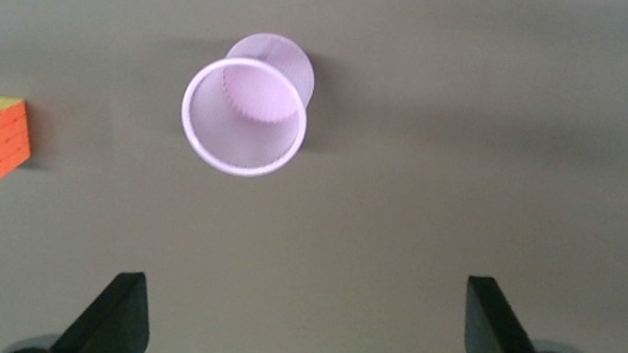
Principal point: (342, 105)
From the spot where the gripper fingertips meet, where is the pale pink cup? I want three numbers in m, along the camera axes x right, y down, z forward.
(-0.075, -0.052, 0.321)
